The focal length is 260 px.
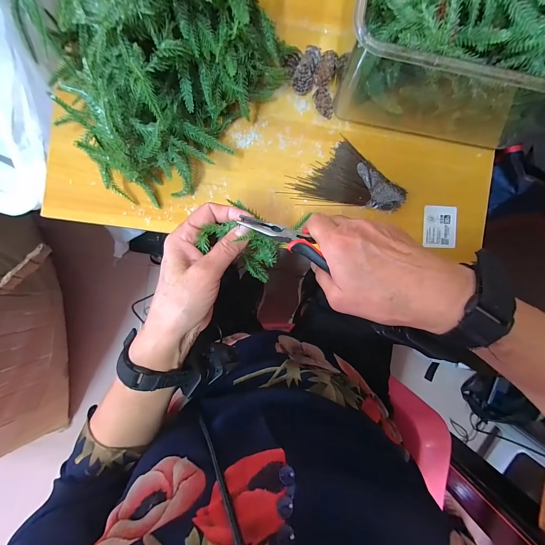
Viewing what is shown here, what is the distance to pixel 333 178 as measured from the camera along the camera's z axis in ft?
1.134

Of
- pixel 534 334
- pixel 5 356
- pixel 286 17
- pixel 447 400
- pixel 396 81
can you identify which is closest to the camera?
pixel 534 334

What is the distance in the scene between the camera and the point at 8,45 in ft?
0.898

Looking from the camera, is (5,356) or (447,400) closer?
(5,356)

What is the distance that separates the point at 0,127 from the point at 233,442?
1.446 feet

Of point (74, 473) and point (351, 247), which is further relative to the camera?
point (74, 473)

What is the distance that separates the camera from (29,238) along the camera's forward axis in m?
0.653

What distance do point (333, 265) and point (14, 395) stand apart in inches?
26.13

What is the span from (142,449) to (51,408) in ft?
1.936

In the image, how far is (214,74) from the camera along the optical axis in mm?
269

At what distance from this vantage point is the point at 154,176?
0.328m

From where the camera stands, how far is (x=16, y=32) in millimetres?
277

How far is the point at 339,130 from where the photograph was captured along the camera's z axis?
0.348 m

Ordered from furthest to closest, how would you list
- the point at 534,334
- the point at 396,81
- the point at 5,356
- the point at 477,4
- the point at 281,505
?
the point at 5,356 > the point at 396,81 > the point at 477,4 > the point at 281,505 > the point at 534,334

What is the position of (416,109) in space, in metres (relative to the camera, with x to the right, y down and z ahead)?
(0.178, -0.202, 0.317)

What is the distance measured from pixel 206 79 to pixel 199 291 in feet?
0.742

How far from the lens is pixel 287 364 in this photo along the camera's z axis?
30.9 centimetres

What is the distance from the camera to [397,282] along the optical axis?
0.567ft

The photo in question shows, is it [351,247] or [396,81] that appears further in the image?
[396,81]

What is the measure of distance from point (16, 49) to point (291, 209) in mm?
355

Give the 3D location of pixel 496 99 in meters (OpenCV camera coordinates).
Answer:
(0.227, -0.175, 0.260)

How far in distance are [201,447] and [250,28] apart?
39.7 cm

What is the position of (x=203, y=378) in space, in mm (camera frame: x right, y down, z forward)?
(-65, 101, 242)
